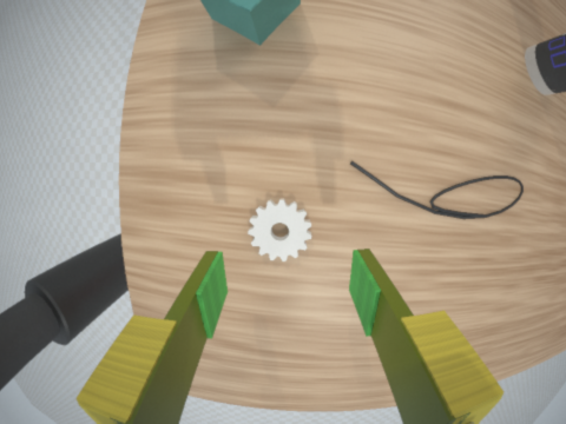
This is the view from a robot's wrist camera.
Input: Give me the depth of the surface at 164,80. I need it in centimetres.
Output: 15.5 cm, roughly.
Input: Measure how far the surface at 64,181 and the gear at 280,242 are from each other. I need it in centimetres.
Output: I get 157.8 cm.
Input: What's the range from the camera to the gear at 280,242 (centimetres)?
Output: Approximately 16.6 cm.
Input: does the surface at 502,340 sit closer to the lens than the surface at 382,173 does
True or false?
Output: False
Input: What's the camera's distance to the surface at 196,126 (centimetres)?
Output: About 16.1 cm from the camera.
